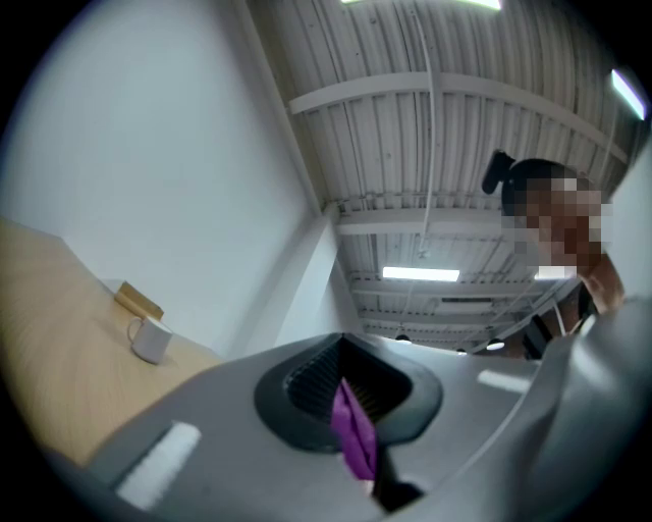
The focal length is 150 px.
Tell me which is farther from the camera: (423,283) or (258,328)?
(423,283)

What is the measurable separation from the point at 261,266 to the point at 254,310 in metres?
0.357

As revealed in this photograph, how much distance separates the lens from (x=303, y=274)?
134.5 cm

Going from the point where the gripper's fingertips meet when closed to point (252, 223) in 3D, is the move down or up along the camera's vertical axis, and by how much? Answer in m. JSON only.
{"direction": "up", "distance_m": 0.320}

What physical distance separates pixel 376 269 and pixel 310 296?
1978 millimetres

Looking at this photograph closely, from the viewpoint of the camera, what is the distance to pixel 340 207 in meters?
2.193

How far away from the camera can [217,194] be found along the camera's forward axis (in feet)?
2.600

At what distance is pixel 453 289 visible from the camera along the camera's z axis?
2752 mm

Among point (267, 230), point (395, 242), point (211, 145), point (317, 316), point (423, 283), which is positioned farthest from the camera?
point (423, 283)

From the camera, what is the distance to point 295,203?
158.7cm

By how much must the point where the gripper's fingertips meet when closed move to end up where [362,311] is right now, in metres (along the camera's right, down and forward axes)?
(0.826, 1.568, 4.400)

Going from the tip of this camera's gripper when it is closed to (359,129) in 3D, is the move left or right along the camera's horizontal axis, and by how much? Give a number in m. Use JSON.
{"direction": "right", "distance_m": 0.254}

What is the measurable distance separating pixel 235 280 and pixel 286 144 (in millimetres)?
1388

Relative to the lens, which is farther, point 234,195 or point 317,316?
point 317,316

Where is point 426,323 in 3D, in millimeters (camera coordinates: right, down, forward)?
(2527, 1807, 3697)

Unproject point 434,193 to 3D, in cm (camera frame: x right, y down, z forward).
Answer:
(126.4, -83.1, 166.6)

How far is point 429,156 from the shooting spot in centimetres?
136.6

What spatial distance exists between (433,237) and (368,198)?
1194 millimetres

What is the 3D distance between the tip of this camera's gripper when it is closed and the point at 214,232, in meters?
1.045

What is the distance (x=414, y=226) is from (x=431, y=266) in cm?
129.3

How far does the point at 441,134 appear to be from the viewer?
1143 mm

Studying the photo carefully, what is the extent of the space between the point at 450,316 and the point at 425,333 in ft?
3.353

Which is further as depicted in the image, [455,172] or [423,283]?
[423,283]

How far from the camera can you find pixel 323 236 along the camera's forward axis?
1.715m

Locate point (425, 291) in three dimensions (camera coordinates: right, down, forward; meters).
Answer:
(1.928, 0.697, 2.967)

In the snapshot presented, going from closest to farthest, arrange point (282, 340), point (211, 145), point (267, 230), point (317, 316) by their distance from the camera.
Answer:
point (211, 145) < point (282, 340) < point (267, 230) < point (317, 316)

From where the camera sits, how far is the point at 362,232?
6.746 feet
